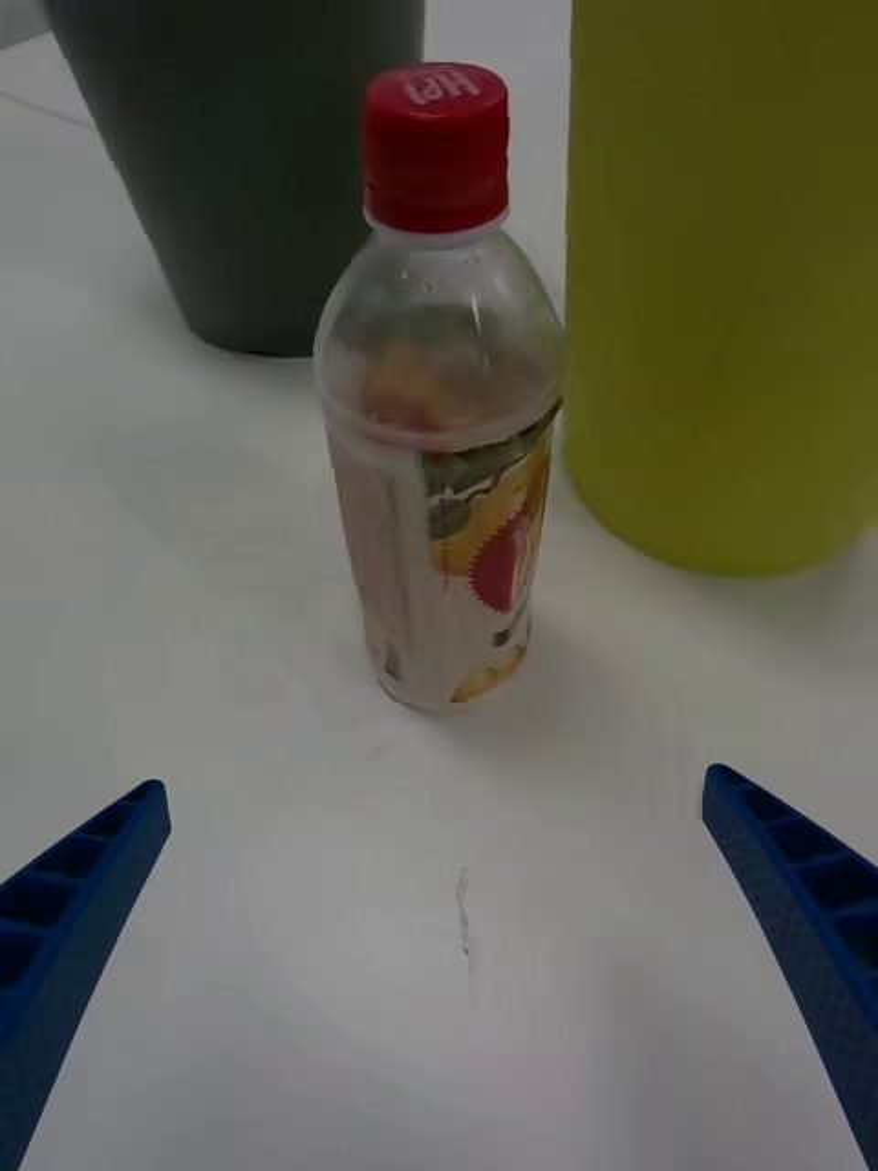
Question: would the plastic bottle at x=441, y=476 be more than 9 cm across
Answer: No

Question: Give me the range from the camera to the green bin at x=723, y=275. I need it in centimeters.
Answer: 21.7

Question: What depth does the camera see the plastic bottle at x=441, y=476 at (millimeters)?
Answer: 181

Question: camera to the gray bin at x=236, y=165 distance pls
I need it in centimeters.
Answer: 33.8

